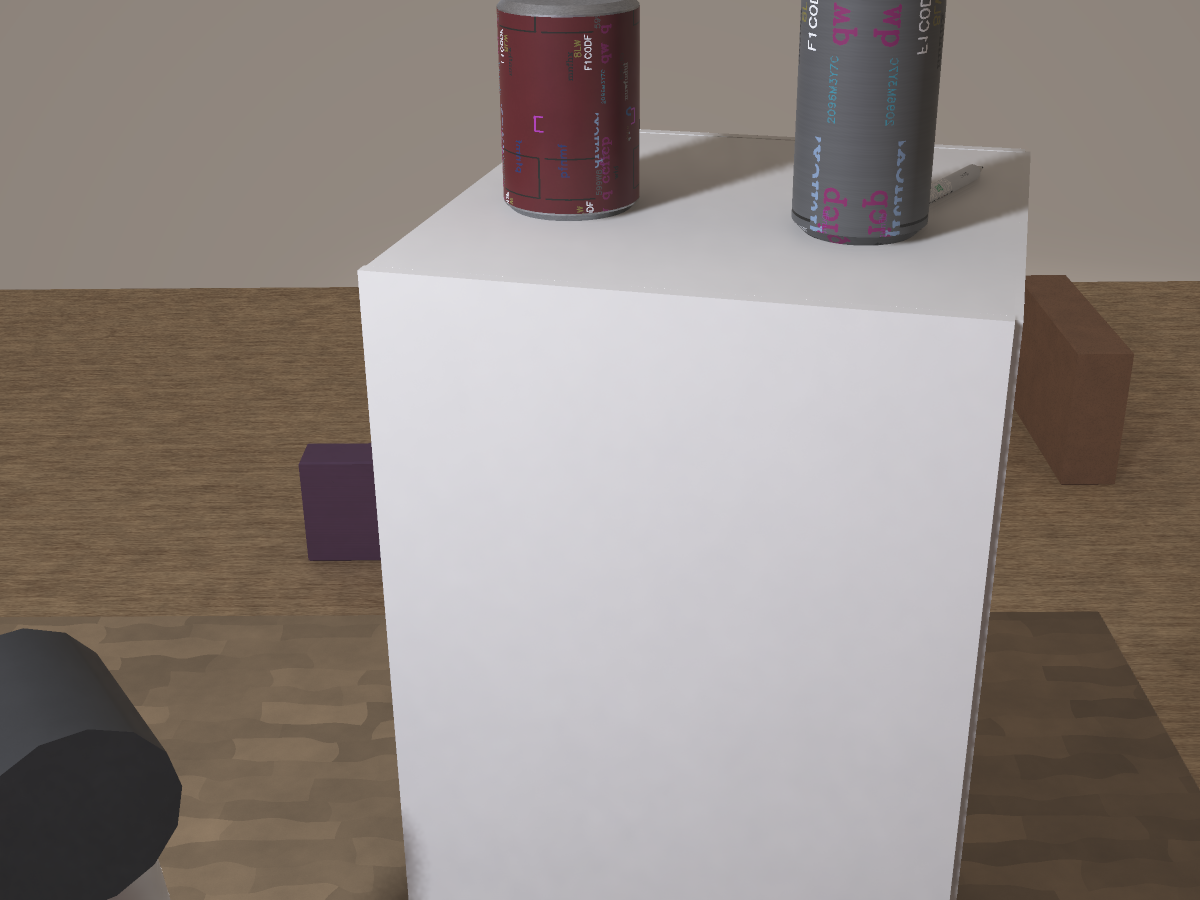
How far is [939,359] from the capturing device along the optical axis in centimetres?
65.9

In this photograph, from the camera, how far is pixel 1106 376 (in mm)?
3497

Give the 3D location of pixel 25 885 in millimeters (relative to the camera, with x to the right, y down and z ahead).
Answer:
(-265, 201, 692)

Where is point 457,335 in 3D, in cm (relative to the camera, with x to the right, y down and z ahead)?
(-6.8, -5.5, 71.7)

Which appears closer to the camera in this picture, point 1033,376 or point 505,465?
point 505,465

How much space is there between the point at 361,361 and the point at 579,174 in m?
3.696

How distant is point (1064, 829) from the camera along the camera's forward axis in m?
1.180

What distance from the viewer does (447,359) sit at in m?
0.724

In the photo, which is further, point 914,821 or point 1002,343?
point 914,821

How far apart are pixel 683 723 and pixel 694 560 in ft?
0.318

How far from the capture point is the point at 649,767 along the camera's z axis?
79.3 cm

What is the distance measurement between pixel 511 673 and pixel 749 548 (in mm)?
154

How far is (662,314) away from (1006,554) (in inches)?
109.52

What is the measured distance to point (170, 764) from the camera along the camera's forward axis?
2.342ft

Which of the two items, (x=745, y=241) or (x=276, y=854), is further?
(x=276, y=854)

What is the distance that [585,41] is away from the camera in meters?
0.748

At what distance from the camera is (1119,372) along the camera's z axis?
3.493m
